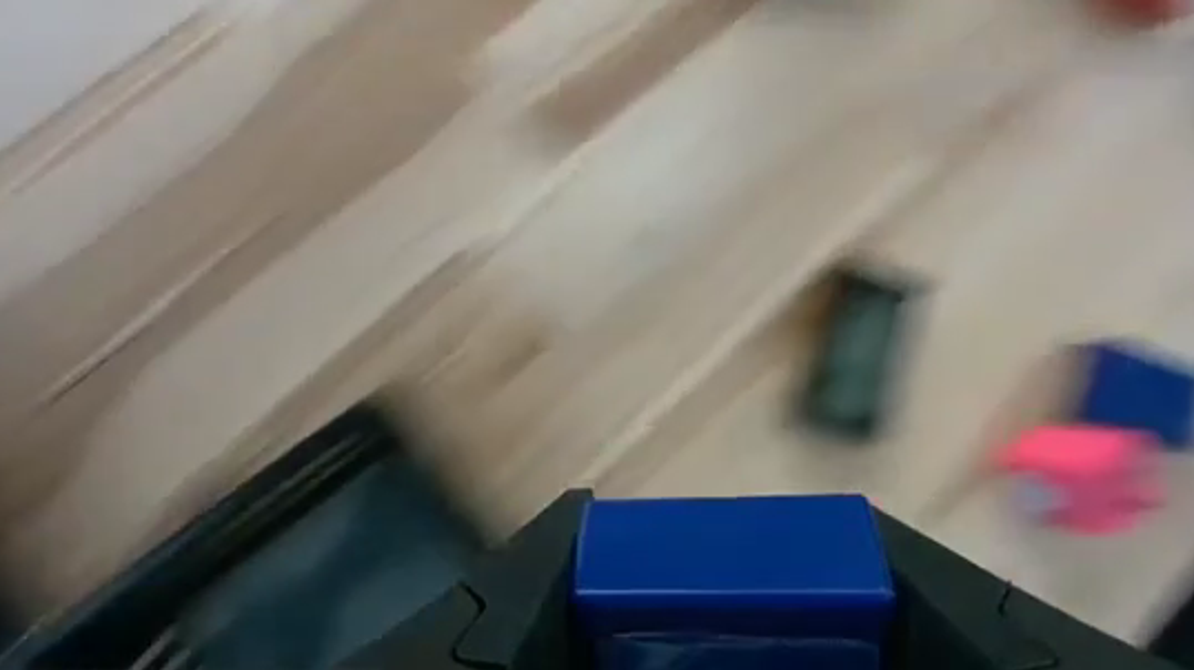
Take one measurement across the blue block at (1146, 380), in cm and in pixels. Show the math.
Physical size ≈ 3.5 cm
Opposite edges: (1134, 427), (1154, 354)
Apparent size = √((1154 − 1134)² + (427 − 354)²) = 76 px
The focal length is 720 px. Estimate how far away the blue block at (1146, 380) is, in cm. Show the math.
Distance from the camera = focal length × physical size ÷ apparent size = 720 × 3.5 ÷ 76 = 33.2 cm
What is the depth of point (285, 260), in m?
0.233
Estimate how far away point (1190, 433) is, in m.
0.341
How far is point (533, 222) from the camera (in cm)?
25.5
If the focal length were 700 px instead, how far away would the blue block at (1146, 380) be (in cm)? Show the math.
Distance from the camera = focal length × physical size ÷ apparent size = 700 × 3.5 ÷ 76 = 32.2 cm
